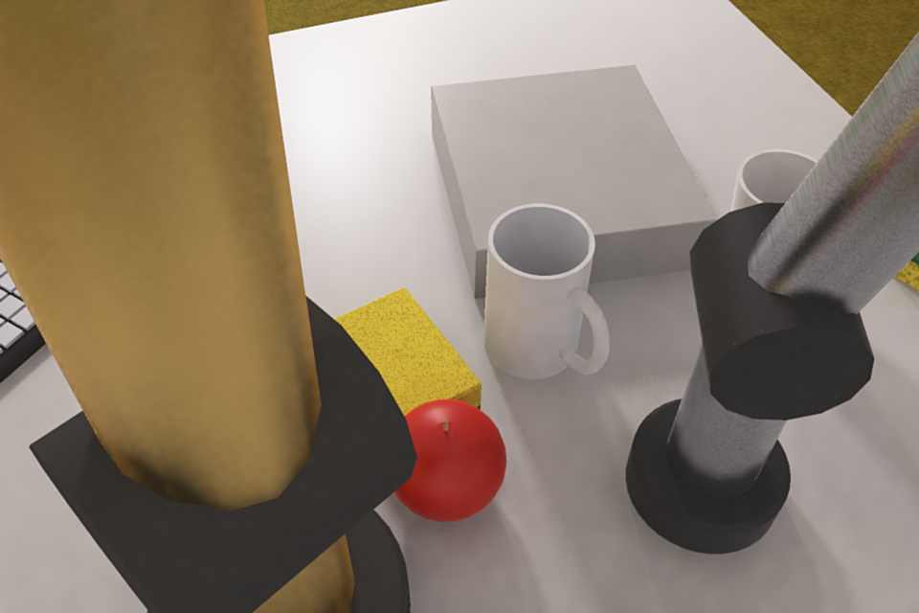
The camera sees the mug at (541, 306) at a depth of 569 mm.
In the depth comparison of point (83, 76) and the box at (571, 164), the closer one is point (83, 76).
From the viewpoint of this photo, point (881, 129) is 344 mm away.
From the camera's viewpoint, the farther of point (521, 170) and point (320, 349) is point (521, 170).
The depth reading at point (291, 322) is 286 mm.
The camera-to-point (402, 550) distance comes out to 545 mm.
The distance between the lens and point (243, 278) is 247 mm.
